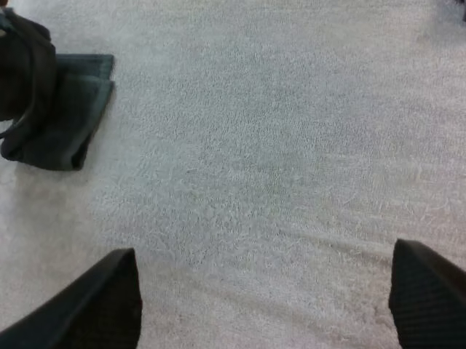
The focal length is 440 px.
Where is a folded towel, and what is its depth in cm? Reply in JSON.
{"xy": [69, 120], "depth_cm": 55.5}
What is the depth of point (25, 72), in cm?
50.9
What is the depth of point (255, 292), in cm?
41.6
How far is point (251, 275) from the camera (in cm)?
42.2
